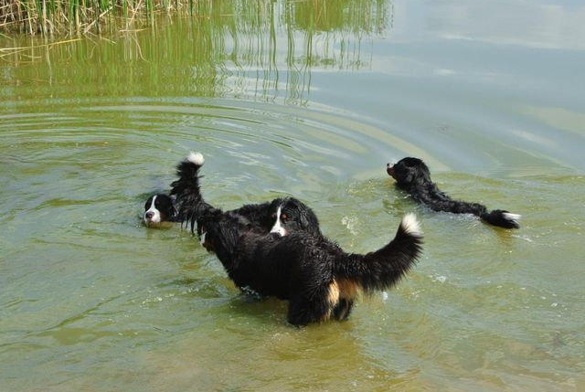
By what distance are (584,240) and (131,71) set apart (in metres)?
7.14

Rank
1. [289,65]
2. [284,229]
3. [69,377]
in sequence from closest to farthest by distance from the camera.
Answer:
[69,377], [284,229], [289,65]

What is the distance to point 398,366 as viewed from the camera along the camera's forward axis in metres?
4.83

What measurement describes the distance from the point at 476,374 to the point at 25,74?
871 centimetres

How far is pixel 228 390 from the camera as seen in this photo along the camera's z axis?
15.0 feet

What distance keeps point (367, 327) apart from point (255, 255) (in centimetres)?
90

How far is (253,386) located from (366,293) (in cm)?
91

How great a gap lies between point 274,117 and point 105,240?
3440 millimetres

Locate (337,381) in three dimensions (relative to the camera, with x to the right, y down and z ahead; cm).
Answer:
(25, 103, 468)

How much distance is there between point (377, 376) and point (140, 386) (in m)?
1.32

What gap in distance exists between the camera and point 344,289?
203 inches

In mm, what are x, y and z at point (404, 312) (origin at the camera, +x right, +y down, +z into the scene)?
(735, 768, 5517)

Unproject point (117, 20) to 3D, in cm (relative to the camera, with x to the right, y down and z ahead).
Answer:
(-296, -297, 1425)

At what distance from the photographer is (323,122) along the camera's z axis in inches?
375

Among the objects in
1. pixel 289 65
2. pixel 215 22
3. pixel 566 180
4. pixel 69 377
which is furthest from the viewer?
pixel 215 22

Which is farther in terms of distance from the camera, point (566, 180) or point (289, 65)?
point (289, 65)

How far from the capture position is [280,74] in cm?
1130

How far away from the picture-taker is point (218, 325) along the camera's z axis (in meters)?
5.39

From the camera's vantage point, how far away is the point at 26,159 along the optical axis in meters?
8.57

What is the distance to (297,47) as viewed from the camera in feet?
41.5

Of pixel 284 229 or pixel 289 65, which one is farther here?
pixel 289 65

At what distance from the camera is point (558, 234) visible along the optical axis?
22.0 feet

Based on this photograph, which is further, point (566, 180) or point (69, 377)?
point (566, 180)
